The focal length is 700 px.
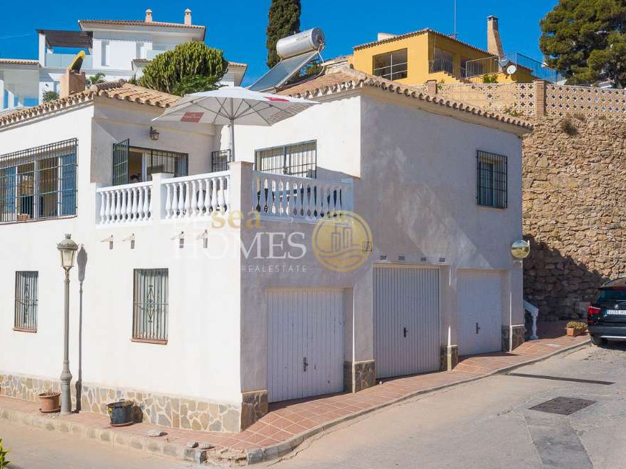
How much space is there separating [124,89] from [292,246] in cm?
561

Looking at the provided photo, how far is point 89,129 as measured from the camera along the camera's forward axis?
1319 centimetres

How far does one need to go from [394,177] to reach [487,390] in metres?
4.32

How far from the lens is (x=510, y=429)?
34.0 feet

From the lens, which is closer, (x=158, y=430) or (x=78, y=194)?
(x=158, y=430)

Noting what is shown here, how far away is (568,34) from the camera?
36.1m

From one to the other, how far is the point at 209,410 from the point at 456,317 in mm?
6435

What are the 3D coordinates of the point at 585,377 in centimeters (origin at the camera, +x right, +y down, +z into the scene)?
(529, 280, 1391)

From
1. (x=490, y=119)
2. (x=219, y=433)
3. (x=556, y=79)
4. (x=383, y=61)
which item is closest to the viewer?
(x=219, y=433)

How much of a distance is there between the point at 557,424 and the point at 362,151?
5.60m

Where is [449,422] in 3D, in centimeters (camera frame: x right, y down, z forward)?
(210, 291, 1089)

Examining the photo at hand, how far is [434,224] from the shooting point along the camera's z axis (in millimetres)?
14592

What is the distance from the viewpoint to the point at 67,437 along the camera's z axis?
11.4 meters

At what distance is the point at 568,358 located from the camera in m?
16.2

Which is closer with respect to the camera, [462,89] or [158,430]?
[158,430]

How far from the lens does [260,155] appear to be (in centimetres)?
1488

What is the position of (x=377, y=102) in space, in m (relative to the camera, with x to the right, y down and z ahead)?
(1.19, -2.48, 13.21)

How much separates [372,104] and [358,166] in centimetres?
126

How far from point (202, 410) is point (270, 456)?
172 cm

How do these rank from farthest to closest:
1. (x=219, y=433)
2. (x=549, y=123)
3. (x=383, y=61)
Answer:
(x=383, y=61)
(x=549, y=123)
(x=219, y=433)

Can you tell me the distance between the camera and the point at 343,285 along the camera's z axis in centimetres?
1230

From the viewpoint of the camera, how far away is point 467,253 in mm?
15459

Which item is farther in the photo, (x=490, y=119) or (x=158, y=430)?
(x=490, y=119)
